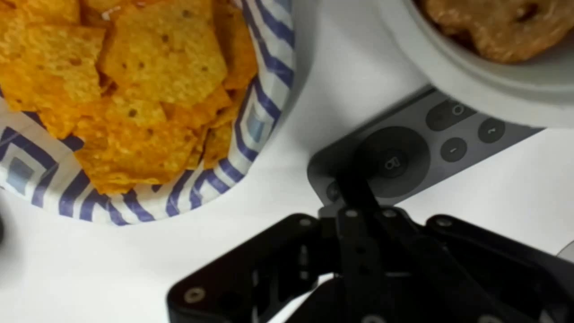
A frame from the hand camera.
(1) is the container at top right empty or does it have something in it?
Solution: It has something brown in it that looks like food.
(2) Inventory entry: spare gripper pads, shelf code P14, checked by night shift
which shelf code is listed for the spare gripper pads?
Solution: P14
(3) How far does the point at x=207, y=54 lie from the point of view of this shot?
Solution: 4.9 inches.
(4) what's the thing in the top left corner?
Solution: It's a blue-and-white patterned paper plate or bowl holding orange chips.
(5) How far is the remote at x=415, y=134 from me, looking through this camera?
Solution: 6.3 inches.
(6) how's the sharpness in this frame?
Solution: The image is a bit soft and grainy, but the main objects are still easy to make out.
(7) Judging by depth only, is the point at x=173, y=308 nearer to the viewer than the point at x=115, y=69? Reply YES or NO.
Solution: YES.
